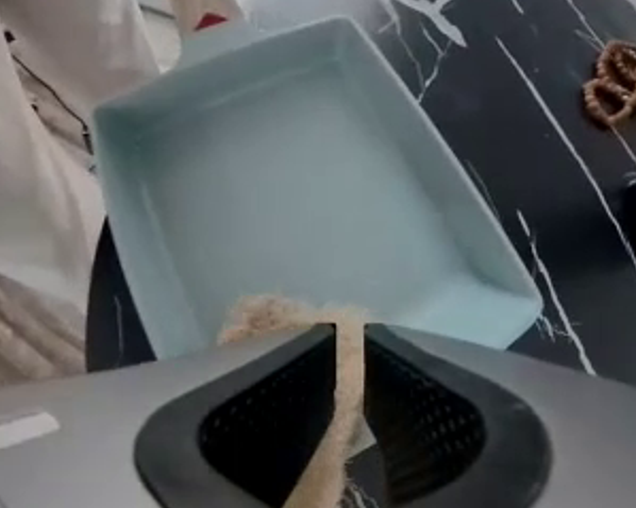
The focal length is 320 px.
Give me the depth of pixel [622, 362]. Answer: Pixel [622, 362] has a depth from the camera of 17.7 centimetres.
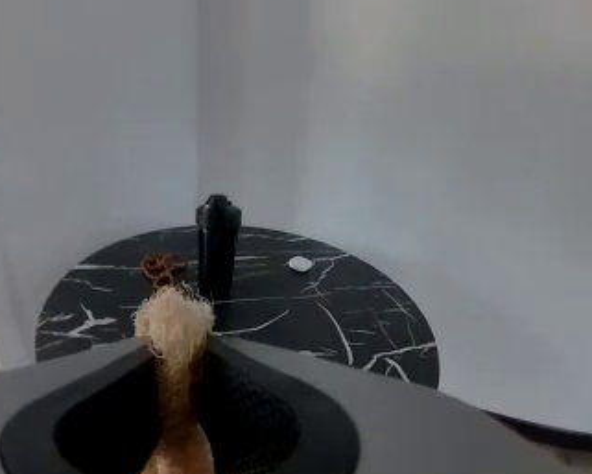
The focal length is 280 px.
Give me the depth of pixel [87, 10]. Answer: Pixel [87, 10] has a depth from the camera of 52.6 centimetres.
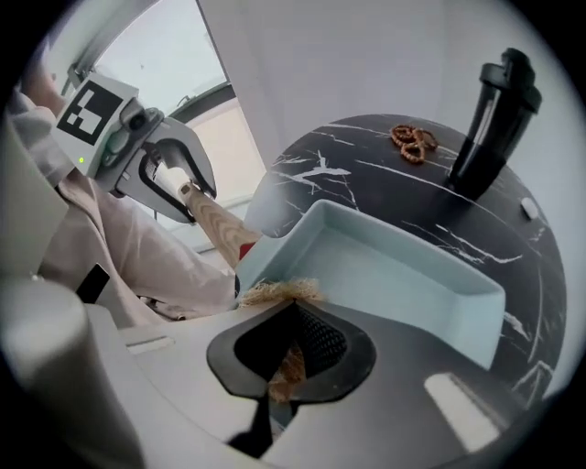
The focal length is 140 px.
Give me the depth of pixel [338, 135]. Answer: Pixel [338, 135] has a depth from the camera of 27.1 centimetres.
